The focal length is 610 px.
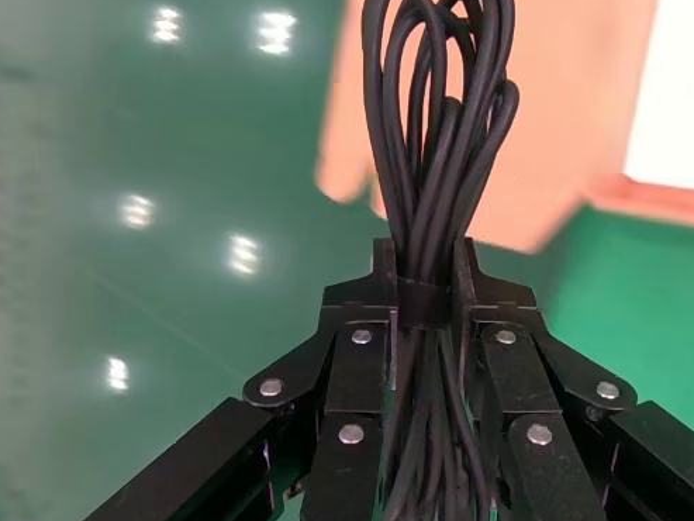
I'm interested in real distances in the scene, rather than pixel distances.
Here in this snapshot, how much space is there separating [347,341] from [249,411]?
0.084ft

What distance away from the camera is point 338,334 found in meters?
0.123

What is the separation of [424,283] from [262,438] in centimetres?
6.7

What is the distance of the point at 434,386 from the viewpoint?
0.497 ft

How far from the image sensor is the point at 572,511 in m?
0.077

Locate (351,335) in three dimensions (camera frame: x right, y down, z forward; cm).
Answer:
(0.1, 1.5, 12.2)

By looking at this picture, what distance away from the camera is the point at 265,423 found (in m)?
0.099

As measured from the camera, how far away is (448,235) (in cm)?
15.4

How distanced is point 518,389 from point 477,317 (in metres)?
0.027

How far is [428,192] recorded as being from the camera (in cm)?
15.1

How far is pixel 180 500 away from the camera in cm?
8.4

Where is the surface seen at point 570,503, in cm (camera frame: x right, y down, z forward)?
(2.9, 3.2, 7.8)

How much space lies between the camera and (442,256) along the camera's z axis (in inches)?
6.06
